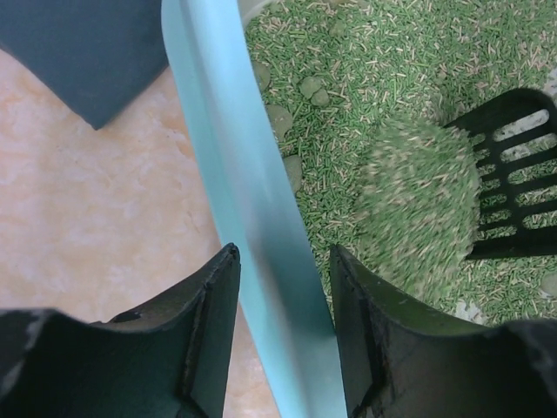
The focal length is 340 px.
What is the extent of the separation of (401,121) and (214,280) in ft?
0.69

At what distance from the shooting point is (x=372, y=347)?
7.7cm

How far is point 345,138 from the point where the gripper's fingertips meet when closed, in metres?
0.13

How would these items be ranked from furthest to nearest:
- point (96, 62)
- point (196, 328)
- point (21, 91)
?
point (21, 91) → point (96, 62) → point (196, 328)

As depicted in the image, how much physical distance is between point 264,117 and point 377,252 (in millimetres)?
171

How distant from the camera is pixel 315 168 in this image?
25.0cm

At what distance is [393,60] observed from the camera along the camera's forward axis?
10.13 inches

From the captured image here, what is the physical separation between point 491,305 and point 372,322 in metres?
0.25

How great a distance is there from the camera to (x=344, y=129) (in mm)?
253

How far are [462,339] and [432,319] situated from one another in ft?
0.11

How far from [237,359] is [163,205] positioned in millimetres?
141

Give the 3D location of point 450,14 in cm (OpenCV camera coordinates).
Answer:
(13.1, -15.3, 26.4)

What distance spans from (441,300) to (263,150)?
0.703ft

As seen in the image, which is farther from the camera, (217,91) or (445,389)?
(217,91)

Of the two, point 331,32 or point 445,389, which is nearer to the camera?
point 445,389

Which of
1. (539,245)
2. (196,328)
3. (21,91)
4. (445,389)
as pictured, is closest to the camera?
(445,389)

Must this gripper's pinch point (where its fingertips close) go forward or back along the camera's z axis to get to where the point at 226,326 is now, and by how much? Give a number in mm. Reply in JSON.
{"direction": "back", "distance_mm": 35}

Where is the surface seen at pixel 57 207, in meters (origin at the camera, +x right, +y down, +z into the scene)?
(-0.185, -0.002, 0.276)

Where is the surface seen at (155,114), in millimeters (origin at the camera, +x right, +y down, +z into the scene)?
(-104, -78, 277)

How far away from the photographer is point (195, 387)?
7.6 cm

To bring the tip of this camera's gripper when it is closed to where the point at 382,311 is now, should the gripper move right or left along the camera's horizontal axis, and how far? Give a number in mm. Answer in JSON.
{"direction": "right", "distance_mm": 22}

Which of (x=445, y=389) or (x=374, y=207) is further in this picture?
(x=374, y=207)

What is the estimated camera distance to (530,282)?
0.27 meters

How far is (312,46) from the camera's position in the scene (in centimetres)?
25.4

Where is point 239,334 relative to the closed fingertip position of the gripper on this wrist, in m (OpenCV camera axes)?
(-0.037, 0.085, 0.132)

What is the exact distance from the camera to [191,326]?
74mm

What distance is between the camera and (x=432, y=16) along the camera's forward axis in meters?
0.26
